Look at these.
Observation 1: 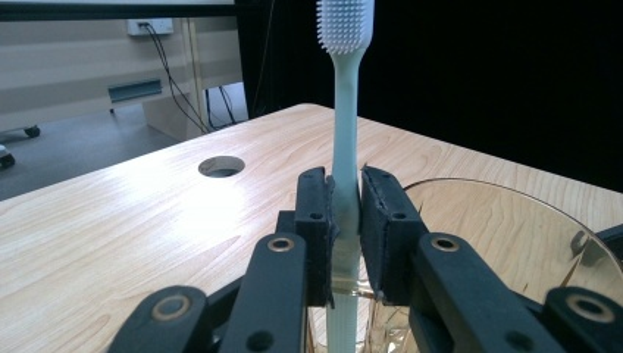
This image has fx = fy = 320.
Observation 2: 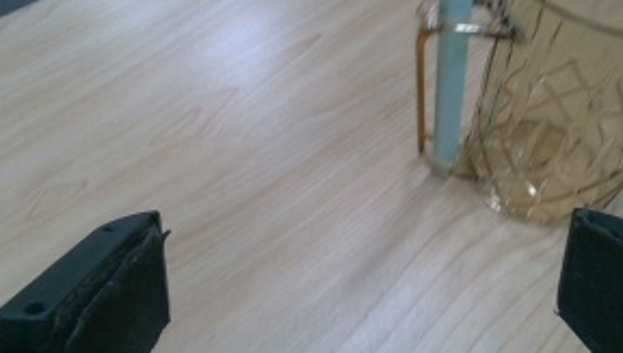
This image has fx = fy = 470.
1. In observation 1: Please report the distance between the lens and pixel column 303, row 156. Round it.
37 centimeters.
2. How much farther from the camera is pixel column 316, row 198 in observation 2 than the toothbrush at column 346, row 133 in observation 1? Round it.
12 centimeters.
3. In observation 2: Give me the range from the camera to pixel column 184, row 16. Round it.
33 centimeters.
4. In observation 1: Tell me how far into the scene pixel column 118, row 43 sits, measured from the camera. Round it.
116 centimeters.
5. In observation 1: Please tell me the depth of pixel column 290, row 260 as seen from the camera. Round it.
7 centimeters.
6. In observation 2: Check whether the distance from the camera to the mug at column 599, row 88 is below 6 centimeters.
No.
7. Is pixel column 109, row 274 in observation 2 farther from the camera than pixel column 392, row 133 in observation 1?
No.
